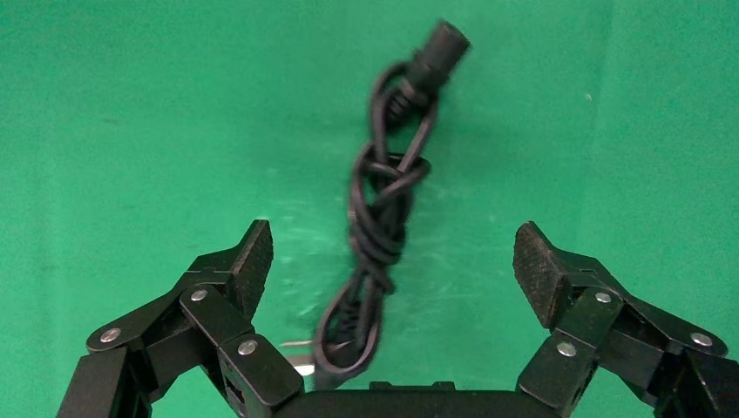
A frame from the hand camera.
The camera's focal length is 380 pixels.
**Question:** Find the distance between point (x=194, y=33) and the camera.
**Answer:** It's roughly 23.3 centimetres from the lens.

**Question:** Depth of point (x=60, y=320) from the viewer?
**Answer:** 25.9 centimetres, roughly.

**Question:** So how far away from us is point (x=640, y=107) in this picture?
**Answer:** Looks like 23.3 centimetres.

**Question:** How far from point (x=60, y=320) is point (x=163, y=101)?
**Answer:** Roughly 16.8 centimetres in a straight line.

